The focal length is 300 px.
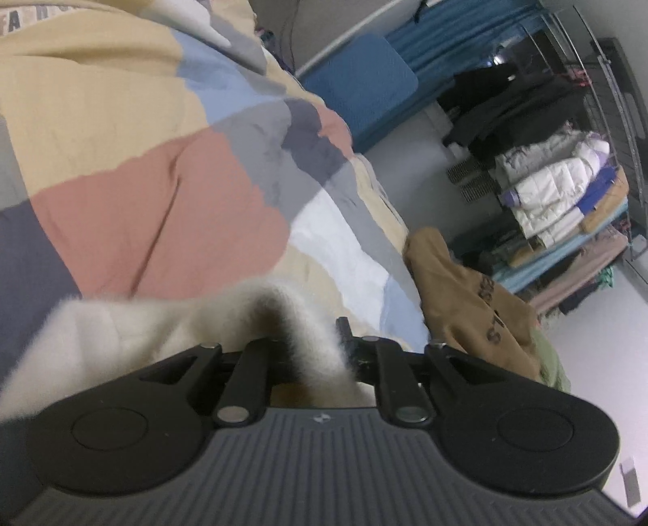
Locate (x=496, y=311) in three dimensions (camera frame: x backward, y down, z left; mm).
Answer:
(-591, 129, -385)

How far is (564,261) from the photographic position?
1519 millimetres

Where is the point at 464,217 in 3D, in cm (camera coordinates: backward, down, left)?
(-217.8, -29.0, -109.9)

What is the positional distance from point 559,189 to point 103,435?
1.62 m

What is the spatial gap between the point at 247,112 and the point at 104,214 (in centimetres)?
23.9

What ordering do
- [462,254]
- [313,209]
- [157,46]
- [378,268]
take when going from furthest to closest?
[462,254]
[378,268]
[313,209]
[157,46]

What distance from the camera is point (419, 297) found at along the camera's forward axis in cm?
57.5

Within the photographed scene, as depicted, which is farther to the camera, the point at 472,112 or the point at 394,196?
the point at 394,196

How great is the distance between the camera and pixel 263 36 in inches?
39.01

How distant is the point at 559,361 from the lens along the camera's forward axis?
690 millimetres

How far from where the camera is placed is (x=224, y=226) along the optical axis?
243mm

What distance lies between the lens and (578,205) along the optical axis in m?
1.10

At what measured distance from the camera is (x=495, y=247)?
157.6 cm

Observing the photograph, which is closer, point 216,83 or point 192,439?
point 192,439

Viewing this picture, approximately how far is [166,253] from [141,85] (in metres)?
0.17

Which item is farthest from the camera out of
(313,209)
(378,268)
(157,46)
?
(378,268)

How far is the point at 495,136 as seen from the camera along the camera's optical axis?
113.0 cm

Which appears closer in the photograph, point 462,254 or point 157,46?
point 157,46

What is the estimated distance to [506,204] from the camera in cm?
126.7

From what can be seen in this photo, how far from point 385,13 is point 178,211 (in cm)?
140.7

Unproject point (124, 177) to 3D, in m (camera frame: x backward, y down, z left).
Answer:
(-0.173, -0.054, 0.140)

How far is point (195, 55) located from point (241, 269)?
25.6 centimetres

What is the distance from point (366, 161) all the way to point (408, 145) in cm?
158.6
